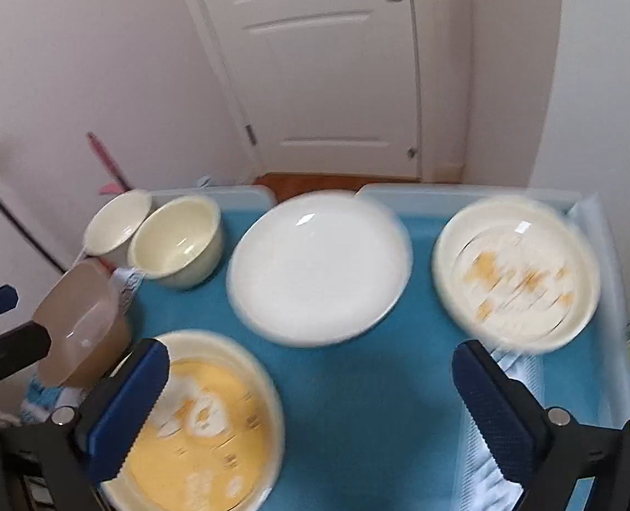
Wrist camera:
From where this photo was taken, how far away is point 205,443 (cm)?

Roughly 23.9 centimetres from the viewpoint.

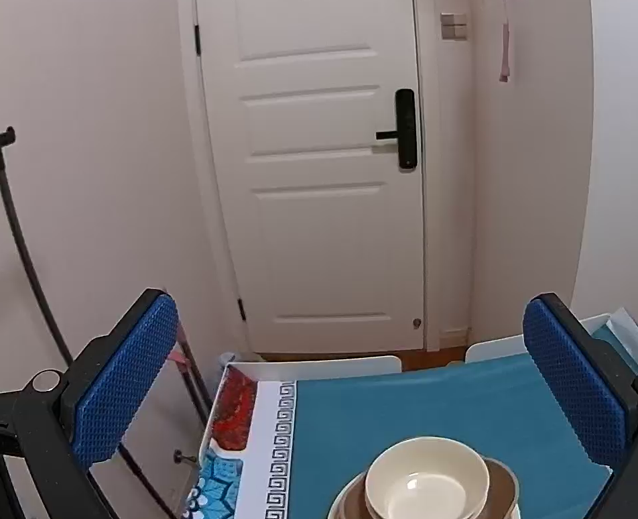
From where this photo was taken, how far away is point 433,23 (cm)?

Roughly 106.7 centimetres from the viewpoint.

